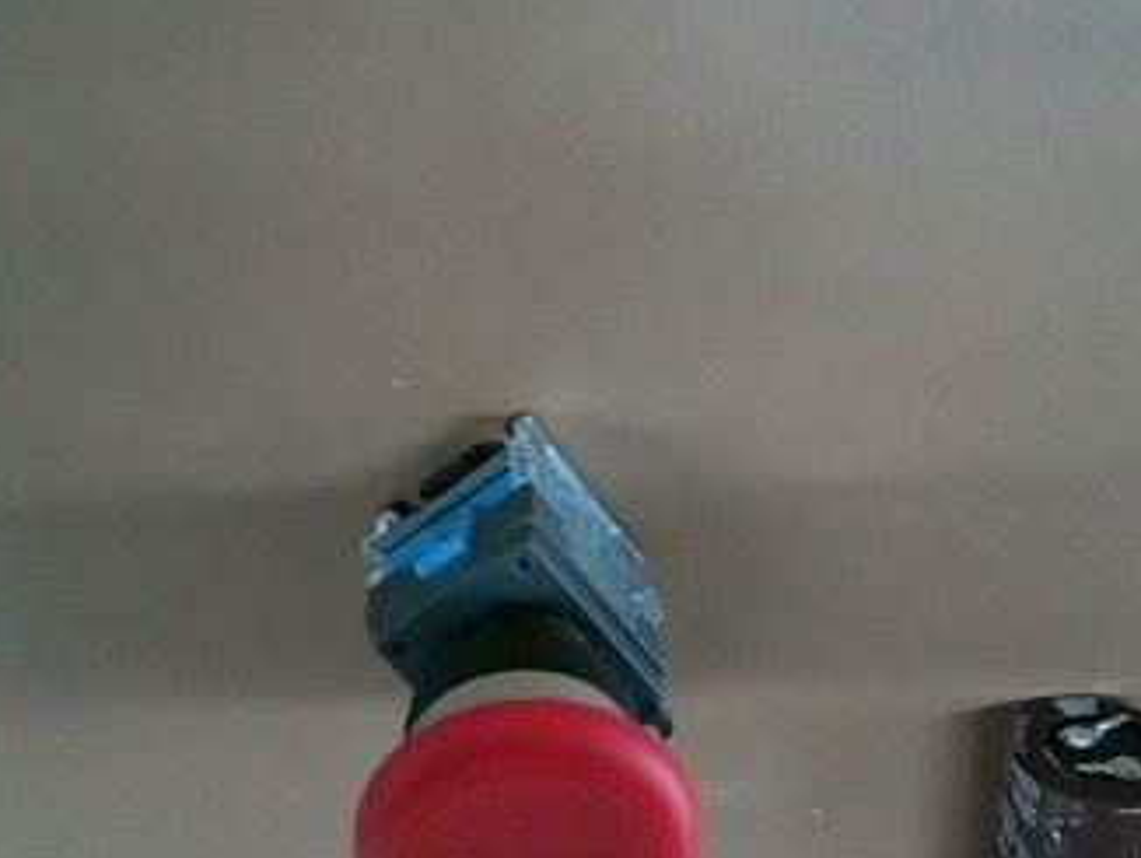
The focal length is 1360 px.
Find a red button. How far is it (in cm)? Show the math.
Position in the image: (526, 838)
Edges: (355, 836), (698, 836)
Apparent size = 698 − 355 = 343 px
Real size ≈ 3.8 cm
Depth = focal length × real size / apparent size = 1360 × 3.8 / 343 = 15.1 cm
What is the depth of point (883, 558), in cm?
22.3
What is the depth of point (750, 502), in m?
0.218
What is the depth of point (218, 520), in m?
0.214
